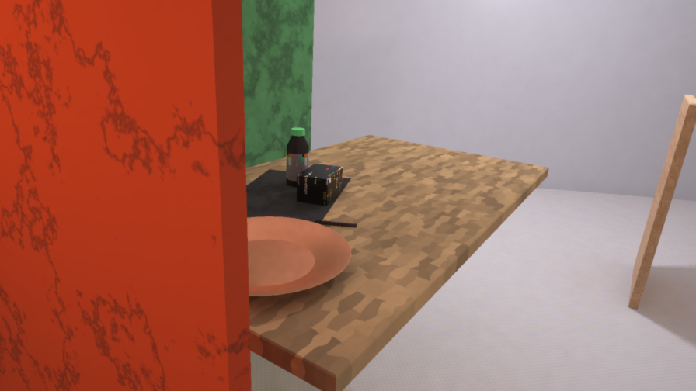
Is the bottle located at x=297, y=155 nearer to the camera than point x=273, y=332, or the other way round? Point x=273, y=332
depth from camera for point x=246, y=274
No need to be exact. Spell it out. Eleven inches
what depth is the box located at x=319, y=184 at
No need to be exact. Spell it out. Thirty-five inches
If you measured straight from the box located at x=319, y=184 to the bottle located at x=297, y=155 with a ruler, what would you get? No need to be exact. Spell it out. Five inches
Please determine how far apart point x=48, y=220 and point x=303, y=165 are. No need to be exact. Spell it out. Twenty-five inches
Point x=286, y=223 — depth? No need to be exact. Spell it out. Thirty inches
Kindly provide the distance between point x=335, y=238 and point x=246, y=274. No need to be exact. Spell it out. Seventeen inches
